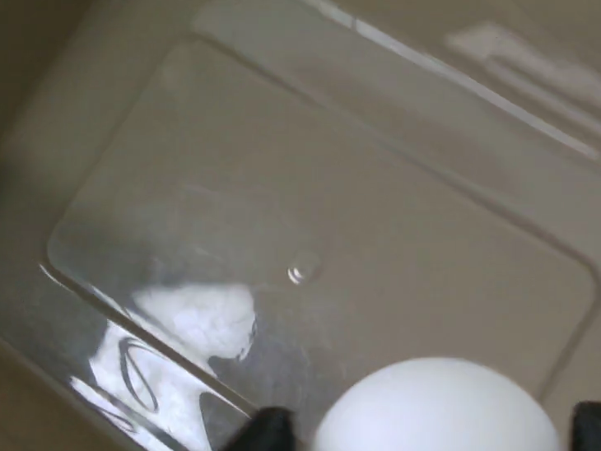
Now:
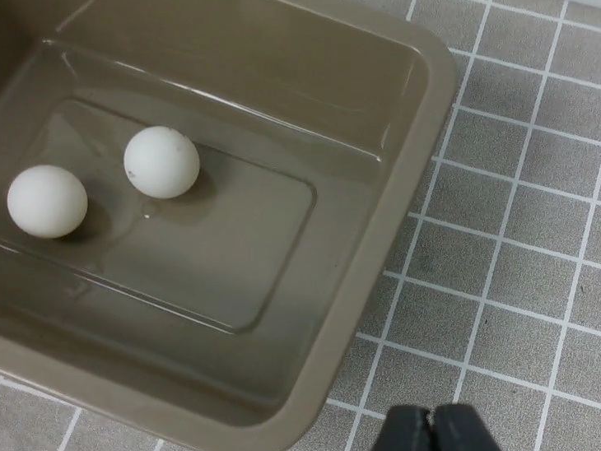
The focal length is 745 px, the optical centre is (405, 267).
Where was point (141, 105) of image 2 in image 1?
[299, 62]
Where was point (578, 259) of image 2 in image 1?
out of view
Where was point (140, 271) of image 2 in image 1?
[276, 374]
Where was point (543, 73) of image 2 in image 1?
out of view
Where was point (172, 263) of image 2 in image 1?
[329, 371]
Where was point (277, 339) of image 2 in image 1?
out of view
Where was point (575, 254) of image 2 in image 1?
out of view
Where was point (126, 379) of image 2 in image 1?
out of view
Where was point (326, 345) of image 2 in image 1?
out of view
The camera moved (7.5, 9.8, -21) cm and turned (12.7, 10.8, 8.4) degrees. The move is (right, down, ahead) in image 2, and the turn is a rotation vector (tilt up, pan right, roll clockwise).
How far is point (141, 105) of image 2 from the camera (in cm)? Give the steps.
Same point in image 1: (299, 62)
Lens distortion: small
Corrected for the turn = (299, 62) rotated by (-12.7, -10.8, -8.4) degrees = (138, 254)
Parallax in y = 254 - 105 = 149 px
Pixels from centre = 254 - 267 = -13 px
Depth = (focal length * move down - pixels from centre * move ahead) / parallax = (745 * 9.8 - (-13) * (-21)) / 149 = (7301 - 273) / 149 = 7028 / 149 = 47.2 cm
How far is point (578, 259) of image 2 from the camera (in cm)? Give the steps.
Same point in image 1: out of view, so can't triangulate
Depth by eye ~ 43.4 cm
